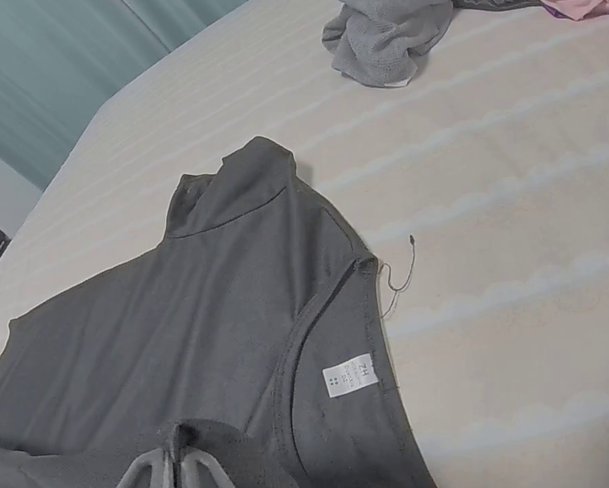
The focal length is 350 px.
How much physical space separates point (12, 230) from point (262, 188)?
2600 mm

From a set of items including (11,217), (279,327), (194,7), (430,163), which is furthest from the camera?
(11,217)

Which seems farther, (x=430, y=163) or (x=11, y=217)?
(x=11, y=217)

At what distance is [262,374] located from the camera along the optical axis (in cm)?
24.4

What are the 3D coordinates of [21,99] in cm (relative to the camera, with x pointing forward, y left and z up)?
(161.4, 164.3, 96.4)

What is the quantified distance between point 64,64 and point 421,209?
203.6 centimetres

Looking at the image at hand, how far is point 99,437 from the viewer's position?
0.836 feet

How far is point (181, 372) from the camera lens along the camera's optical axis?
27.1cm

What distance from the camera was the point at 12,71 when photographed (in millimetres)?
1468

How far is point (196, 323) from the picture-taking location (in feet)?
0.973

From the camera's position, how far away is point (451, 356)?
0.211 m

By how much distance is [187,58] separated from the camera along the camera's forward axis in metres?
1.016

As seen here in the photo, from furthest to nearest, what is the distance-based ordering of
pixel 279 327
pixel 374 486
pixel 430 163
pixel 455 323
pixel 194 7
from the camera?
pixel 194 7 > pixel 430 163 > pixel 279 327 > pixel 455 323 > pixel 374 486

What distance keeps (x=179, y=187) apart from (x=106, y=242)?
0.190m

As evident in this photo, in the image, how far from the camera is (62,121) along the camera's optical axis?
177.7 centimetres

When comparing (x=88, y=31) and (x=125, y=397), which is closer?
(x=125, y=397)

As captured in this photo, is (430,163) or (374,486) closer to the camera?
(374,486)

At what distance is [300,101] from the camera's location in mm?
468

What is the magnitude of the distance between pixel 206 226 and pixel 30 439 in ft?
1.084

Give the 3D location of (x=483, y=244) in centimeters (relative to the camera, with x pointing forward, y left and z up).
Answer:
(24.6, -12.2, 0.1)

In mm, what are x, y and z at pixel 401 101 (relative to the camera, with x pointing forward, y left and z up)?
(373, -106, 145)

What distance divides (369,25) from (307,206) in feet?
0.764

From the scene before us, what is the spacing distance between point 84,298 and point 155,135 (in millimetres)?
414
